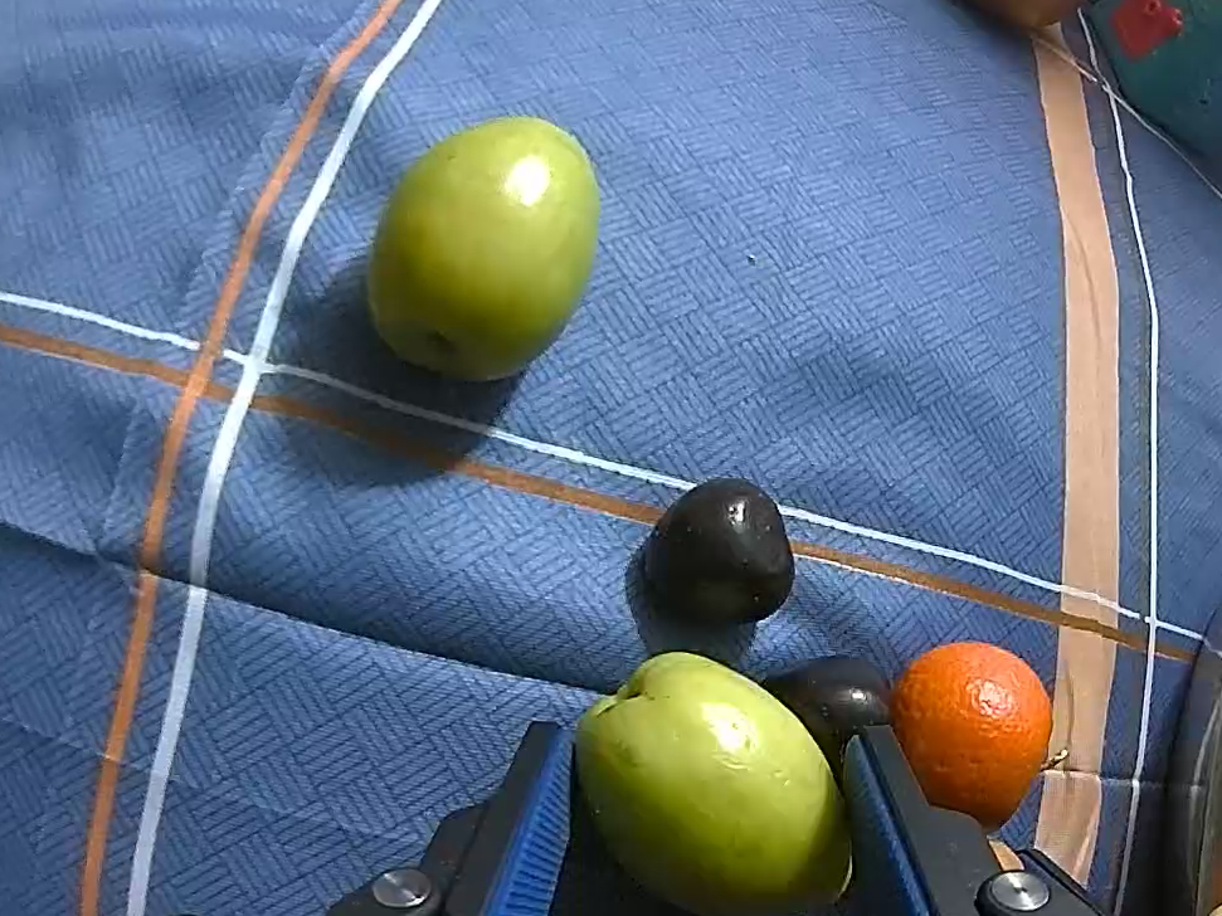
Q1. How far off is the big orange located at column 970, row 711 from the cloth located at column 96, row 593?
A1. 6.3 in

Q2. In the real world, how wide is the small dark fruit located at column 719, row 552?
A2. 1.0 in

Q3. What's the distance from my viewpoint to the cloth?
A3. 4.1 in

